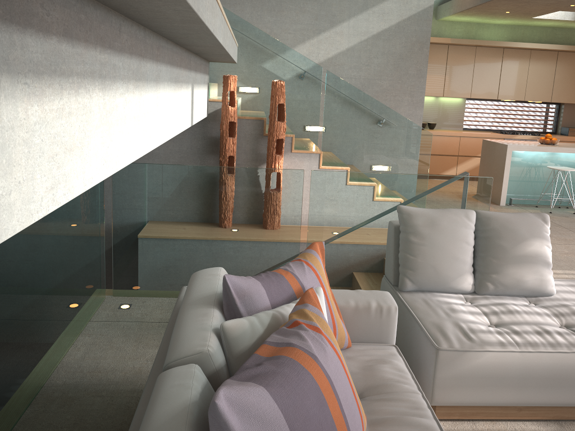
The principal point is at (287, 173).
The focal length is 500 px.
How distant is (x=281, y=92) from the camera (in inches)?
206

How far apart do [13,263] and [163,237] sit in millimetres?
1415

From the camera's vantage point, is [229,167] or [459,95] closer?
[229,167]

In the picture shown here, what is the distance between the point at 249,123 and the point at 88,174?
156 inches

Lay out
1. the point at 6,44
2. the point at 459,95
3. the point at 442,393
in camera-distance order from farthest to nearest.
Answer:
the point at 459,95 > the point at 442,393 > the point at 6,44

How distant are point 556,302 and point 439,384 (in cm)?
108

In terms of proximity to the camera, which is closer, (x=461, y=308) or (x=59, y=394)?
(x=59, y=394)

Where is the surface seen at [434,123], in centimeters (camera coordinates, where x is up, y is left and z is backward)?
(98, -285, -962)

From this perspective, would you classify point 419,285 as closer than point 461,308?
No

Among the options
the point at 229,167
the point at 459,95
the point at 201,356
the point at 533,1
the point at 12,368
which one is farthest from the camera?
the point at 459,95

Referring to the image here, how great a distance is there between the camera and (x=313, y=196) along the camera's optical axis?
3.54 metres

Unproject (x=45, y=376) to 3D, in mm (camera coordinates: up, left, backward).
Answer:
(-1030, 1232, -2523)

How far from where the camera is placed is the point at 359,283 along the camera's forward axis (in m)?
3.67

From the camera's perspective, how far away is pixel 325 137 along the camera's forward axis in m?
5.61

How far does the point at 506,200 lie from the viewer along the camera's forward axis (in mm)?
7458

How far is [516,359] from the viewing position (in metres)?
2.31

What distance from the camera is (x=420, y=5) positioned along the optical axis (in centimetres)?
672

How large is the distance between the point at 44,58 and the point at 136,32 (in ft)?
3.08

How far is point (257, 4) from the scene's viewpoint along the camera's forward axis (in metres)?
6.59

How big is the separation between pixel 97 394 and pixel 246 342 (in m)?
1.31

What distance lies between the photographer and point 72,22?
4.40 ft

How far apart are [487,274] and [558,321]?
43cm

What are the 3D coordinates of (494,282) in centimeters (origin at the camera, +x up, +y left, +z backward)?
(-64, -122, -292)
